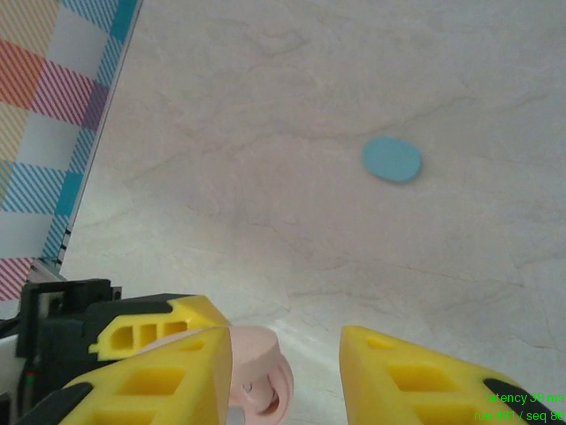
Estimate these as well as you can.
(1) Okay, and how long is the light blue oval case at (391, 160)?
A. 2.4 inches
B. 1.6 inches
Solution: A
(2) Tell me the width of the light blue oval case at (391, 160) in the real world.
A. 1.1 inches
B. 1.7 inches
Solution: B
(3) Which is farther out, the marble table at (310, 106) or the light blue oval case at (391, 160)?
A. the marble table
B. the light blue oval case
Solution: A
